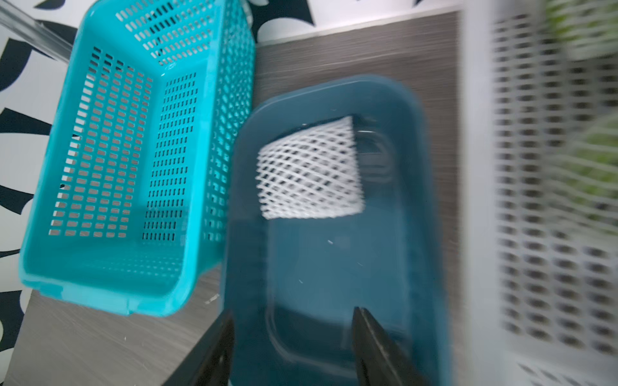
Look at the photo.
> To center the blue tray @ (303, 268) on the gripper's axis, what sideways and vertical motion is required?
right: 0.5 cm and down: 7.8 cm
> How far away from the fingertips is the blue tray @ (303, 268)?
13.3 cm
